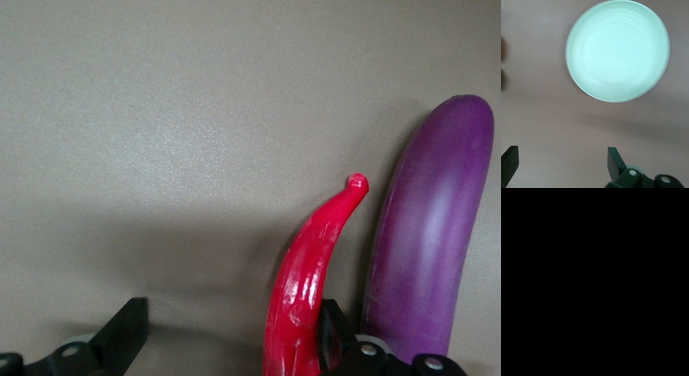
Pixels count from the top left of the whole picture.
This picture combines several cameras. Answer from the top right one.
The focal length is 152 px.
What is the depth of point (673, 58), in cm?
35.2
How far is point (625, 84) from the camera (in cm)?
37.9
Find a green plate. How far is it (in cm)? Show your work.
Position in the image: (617, 49)
Opposite edges: (565, 51), (669, 51)
Span in pixels = 669 - 565 = 104 px
Actual span ≈ 23.3 cm
Depth = focal length × actual span / span in pixels = 152 × 23.3 / 104 = 34.1 cm
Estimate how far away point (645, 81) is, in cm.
36.3
